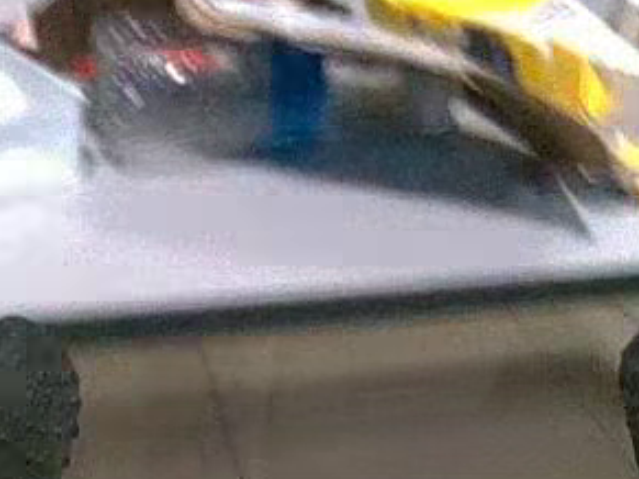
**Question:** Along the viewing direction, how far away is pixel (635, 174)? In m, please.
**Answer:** 0.378 m.

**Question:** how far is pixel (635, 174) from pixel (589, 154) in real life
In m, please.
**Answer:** 0.023 m.

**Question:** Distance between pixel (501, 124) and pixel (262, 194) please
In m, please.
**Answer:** 0.117 m.

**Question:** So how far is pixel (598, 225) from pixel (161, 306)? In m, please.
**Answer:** 0.182 m.

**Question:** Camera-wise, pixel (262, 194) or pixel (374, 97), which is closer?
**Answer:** Pixel (262, 194).

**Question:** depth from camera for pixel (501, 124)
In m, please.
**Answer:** 0.403 m.

